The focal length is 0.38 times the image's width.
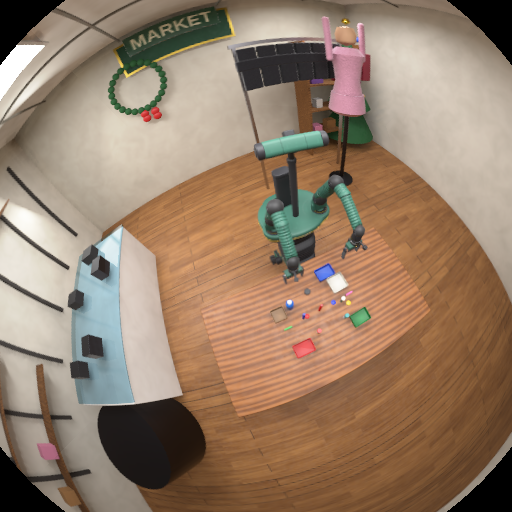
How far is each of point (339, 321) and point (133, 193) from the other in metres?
4.38

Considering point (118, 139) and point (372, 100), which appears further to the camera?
point (372, 100)

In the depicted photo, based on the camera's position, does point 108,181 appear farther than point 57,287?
Yes

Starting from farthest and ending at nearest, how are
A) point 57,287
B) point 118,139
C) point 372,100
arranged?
point 372,100 → point 118,139 → point 57,287

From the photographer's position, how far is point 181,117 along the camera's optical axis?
2691 millimetres

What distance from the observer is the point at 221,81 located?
2377 millimetres

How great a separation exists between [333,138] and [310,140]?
335.3 centimetres

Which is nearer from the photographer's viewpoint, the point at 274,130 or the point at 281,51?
the point at 281,51

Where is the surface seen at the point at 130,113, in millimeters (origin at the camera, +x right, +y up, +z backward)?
(-2081, 2363, -2080)

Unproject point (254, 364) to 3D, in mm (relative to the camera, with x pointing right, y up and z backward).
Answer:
(-11, -762, -1205)

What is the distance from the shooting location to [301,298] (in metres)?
1.38

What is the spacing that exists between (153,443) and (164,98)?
4.65m

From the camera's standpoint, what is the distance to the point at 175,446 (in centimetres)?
105.3

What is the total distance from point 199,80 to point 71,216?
3.75m

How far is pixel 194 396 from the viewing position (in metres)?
1.78

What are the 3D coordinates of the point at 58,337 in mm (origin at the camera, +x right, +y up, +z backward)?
(-3009, -1242, -1613)

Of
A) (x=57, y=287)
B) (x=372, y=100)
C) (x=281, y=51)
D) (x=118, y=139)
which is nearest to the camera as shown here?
(x=281, y=51)

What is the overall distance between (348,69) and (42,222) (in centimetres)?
517.9

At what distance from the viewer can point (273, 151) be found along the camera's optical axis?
0.85 meters

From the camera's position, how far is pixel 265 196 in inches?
120.31

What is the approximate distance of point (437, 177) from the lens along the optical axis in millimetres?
2253

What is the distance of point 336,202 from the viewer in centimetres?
271.8

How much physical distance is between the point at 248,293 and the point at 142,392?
1.42 meters
